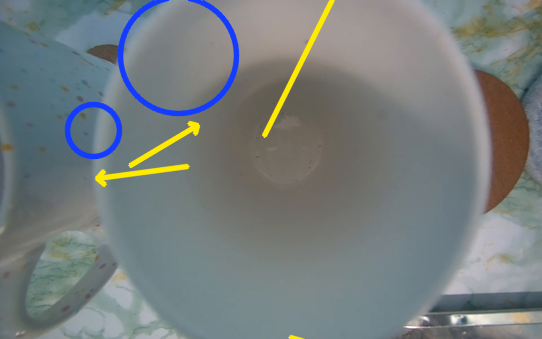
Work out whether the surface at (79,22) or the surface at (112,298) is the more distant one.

The surface at (112,298)

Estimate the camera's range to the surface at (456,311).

16.5 centimeters

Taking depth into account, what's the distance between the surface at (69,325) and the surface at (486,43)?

42.1 centimeters

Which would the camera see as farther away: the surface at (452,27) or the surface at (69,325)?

The surface at (69,325)

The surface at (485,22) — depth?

14.3 centimeters

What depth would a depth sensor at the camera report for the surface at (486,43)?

14.5 centimeters

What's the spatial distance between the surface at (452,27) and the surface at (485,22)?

2.5 centimeters

